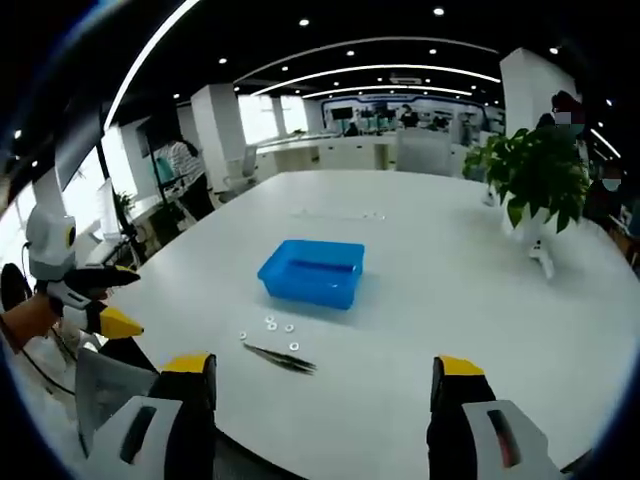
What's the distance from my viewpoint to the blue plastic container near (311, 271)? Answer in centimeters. Approximately 41.5cm
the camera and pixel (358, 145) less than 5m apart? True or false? True
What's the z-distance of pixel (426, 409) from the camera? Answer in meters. Approximately 0.179m
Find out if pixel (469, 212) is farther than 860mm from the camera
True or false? False
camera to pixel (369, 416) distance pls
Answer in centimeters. Approximately 18.9cm
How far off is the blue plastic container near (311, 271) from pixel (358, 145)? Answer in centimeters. Approximately 224.7cm
